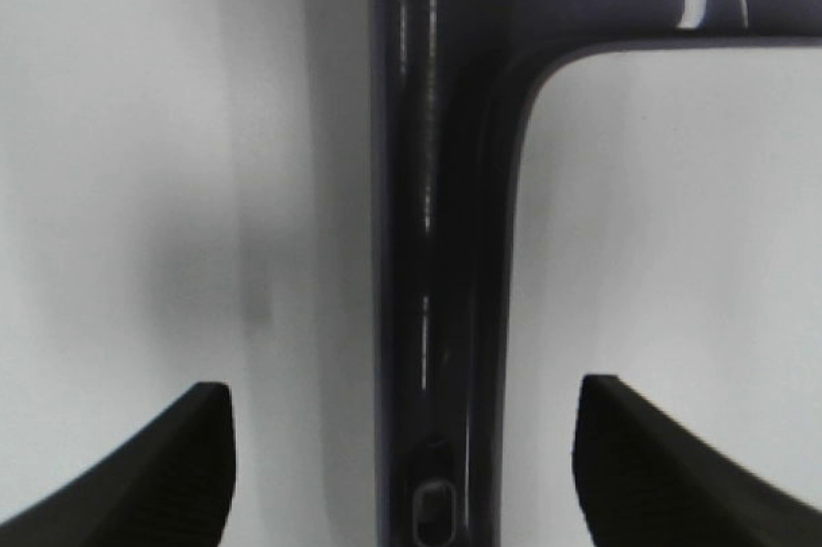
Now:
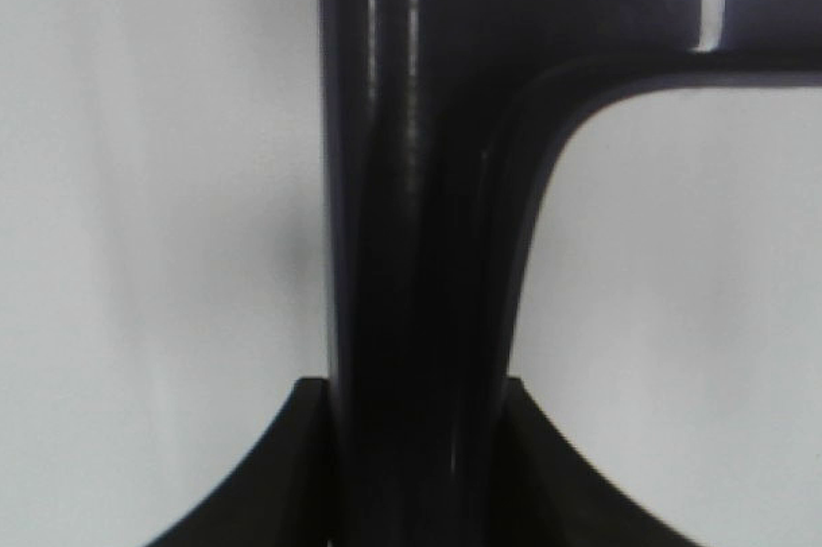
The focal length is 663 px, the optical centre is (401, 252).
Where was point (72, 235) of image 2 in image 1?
[17, 240]
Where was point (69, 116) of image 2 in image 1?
[3, 102]
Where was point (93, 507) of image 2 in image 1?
hidden
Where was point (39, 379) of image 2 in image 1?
out of view
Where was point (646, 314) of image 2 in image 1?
[669, 298]
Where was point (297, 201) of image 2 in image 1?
[277, 190]
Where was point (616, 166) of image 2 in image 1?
[636, 136]
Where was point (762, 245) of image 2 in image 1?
[793, 218]
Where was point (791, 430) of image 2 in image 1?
[820, 413]
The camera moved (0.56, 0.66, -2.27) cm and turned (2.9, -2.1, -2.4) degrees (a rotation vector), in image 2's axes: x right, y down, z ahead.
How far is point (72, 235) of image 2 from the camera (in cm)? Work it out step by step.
Match in image 1: (17, 240)
Lens distortion: small
Corrected for the turn = (17, 240) rotated by (-2.9, 2.1, 2.4) degrees = (49, 258)
Shift in x = 49 - 72 = -23 px
Pixels from centre = 49 - 401 = -352 px
Depth = (focal length * move right - pixels from centre * move ahead) / shift = (663 * 0.56 - (-352) * (-2.27)) / (-23) = (371.28 - 799.04) / (-23) = -427.76 / (-23) = 18.6 cm
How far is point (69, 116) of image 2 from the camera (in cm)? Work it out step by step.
Match in image 1: (3, 102)
Lens distortion: small
Corrected for the turn = (3, 102) rotated by (-2.9, 2.1, 2.4) degrees = (45, 124)
Shift in x = 45 - 69 = -24 px
Pixels from centre = 45 - 401 = -356 px
Depth = (focal length * move right - pixels from centre * move ahead) / shift = (663 * 0.56 - (-356) * (-2.27)) / (-24) = (371.28 - 808.12) / (-24) = -436.84 / (-24) = 18.2 cm
